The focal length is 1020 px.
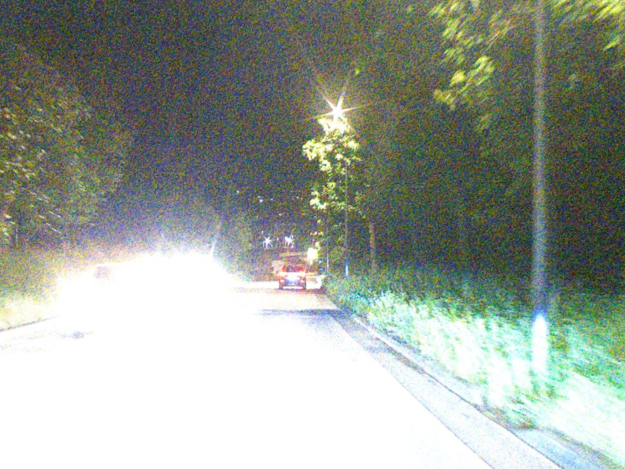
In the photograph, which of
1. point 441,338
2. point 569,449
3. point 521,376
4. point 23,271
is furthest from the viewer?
point 23,271

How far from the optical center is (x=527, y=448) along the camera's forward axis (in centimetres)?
871

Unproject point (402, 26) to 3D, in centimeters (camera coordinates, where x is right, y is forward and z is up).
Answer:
(173, 1973, 379)

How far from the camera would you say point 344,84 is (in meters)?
34.3

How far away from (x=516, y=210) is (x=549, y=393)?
3477cm

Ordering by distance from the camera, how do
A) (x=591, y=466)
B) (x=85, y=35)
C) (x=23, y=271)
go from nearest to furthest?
1. (x=591, y=466)
2. (x=23, y=271)
3. (x=85, y=35)

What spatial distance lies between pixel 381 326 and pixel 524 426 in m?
12.1

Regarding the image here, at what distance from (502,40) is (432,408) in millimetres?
7346

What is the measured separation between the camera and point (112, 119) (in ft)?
115

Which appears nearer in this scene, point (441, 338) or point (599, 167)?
point (441, 338)

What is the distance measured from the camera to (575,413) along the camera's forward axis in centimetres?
857

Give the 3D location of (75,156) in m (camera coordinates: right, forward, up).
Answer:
(-7.10, 30.54, 2.25)

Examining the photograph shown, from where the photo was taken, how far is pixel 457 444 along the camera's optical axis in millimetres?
8911

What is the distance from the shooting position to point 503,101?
53.0 ft

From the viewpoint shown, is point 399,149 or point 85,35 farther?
point 85,35

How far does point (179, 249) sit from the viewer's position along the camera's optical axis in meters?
68.7

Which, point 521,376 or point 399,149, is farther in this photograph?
point 399,149

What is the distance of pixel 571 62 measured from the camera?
55.5 ft

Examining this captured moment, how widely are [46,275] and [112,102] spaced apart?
7218 millimetres

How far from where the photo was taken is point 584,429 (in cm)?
815

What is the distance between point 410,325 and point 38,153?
13.6m

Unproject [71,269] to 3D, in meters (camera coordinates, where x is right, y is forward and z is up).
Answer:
(-8.33, 35.13, -1.17)

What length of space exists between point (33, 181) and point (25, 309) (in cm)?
764
